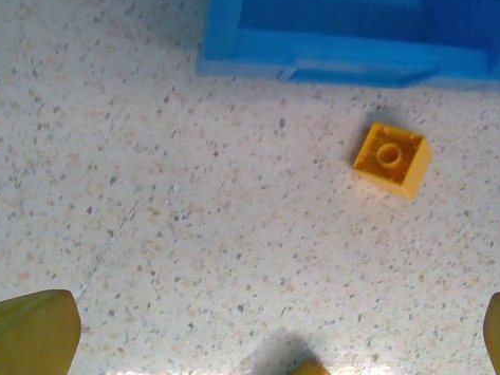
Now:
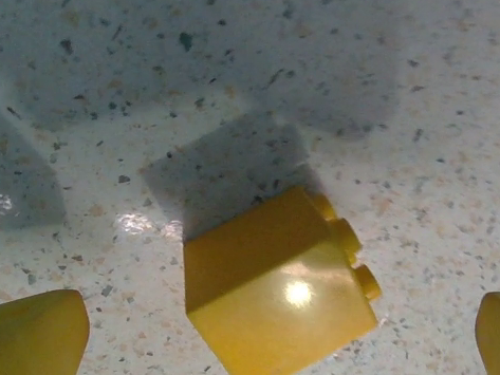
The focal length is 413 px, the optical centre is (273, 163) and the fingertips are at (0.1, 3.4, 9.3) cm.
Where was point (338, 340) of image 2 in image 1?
out of view
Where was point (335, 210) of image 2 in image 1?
[327, 370]
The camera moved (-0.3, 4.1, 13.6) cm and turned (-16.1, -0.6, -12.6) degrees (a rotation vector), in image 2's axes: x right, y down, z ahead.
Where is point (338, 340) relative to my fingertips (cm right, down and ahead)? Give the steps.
Same point in image 1: out of view, so can't triangulate
Depth ≈ 10.3 cm
Right of the camera = (x - centre x) · depth / focal length = (338 - 273) · 10.3 / 413 = 1.6 cm
Down from the camera = (y - centre y) · depth / focal length = (340 - 163) · 10.3 / 413 = 4.4 cm
From the fingertips = (right, down, depth) - fingertips = (1.6, 4.4, 10.3) - (0.1, 3.4, 9.3) = (1.5, 1.0, 1.0) cm
If I closed now, would that point be between the fingertips? maybe
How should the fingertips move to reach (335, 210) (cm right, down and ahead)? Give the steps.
Same point in image 1: (327, 370)
Lens distortion: small, but there's too little parallax to triangulate reliably
Depth ≈ 12.7 cm
Right of the camera = (x - centre x) · depth / focal length = (335 - 273) · 12.7 / 413 = 1.9 cm
Down from the camera = (y - centre y) · depth / focal length = (210 - 163) · 12.7 / 413 = 1.4 cm
From the fingertips = (right, down, depth) - fingertips = (1.9, 1.4, 12.7) - (0.1, 3.4, 9.3) = (1.8, -2.0, 3.4) cm
If I closed now, would that point be between the fingertips? no
